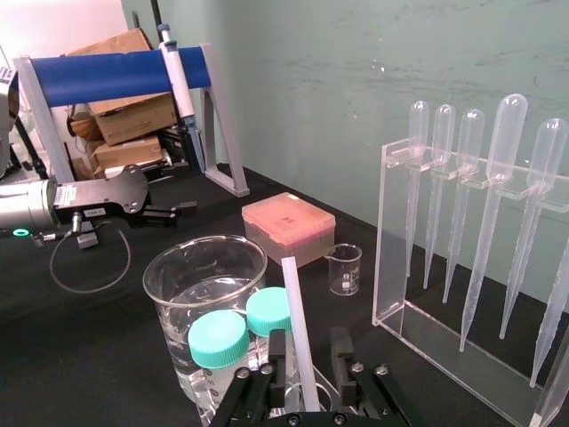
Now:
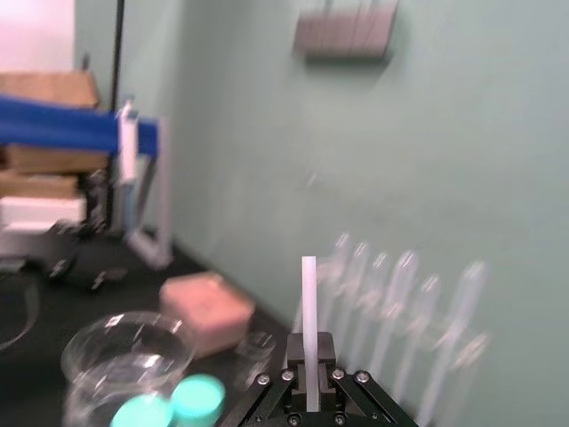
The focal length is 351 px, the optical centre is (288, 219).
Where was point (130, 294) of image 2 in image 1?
[214, 226]
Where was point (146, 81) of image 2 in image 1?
[190, 18]
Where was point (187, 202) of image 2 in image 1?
[258, 134]
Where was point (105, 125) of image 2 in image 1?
[152, 63]
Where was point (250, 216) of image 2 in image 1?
[322, 132]
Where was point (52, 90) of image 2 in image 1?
hidden
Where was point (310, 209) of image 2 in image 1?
[385, 107]
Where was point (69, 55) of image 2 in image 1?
[120, 18]
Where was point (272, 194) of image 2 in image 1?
[340, 101]
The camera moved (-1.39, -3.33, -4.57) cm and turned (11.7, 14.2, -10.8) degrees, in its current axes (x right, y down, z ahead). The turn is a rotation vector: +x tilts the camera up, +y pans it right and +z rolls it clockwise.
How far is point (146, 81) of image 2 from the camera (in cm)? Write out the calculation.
In image 1: (190, 18)
Lens distortion: small
With the camera's turn undone = (190, 18) rotated by (-11.7, -14.2, 10.8) degrees = (137, 69)
Shift in y = 69 - 81 = -12 px
Pixels from centre = 69 - 219 = -150 px
Depth = (focal length * move down - pixels from centre * move ahead) / shift = (351 * (-3.33) - (-150) * (-4.57)) / (-12) = (-1168.83 - 685.5) / (-12) = -1854.33 / (-12) = 154.5 cm
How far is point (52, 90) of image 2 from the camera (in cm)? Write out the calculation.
In image 1: hidden, so can't triangulate
Estimated depth ≈ 157.4 cm
